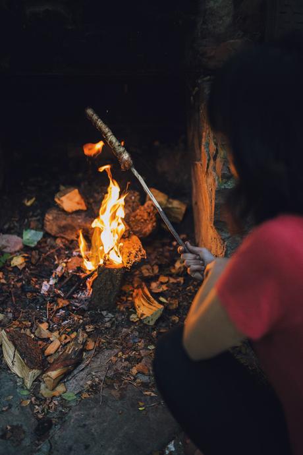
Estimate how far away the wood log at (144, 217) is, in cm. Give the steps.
Endpoints: (130, 229), (157, 212)
True size ≈ 25.6 cm
Apparent size = √((157 - 130)² + (229 - 212)²) = 32 px
Focal length ≈ 390 px
Distance = focal length × true size / apparent size = 390 × 25.6 / 32 = 312.0 cm
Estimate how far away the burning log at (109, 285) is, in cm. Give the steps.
Endpoints: (111, 267), (101, 310)
True size ≈ 30.3 cm
Apparent size = √((111 - 101)² + (310 - 267)²) = 44 px
Distance = focal length × true size / apparent size = 390 × 30.3 / 44 = 268.6 cm
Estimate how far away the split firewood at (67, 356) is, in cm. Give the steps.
Endpoints: (86, 336), (44, 387)
True size ≈ 38.2 cm
Apparent size = √((86 - 44)² + (387 - 336)²) = 66 px
Distance = focal length × true size / apparent size = 390 × 38.2 / 66 = 225.7 cm
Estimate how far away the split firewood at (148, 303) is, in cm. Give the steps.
Endpoints: (133, 290), (157, 320)
True size ≈ 25.6 cm
Apparent size = √((157 - 133)² + (320 - 290)²) = 38 px
Distance = focal length × true size / apparent size = 390 × 25.6 / 38 = 262.7 cm
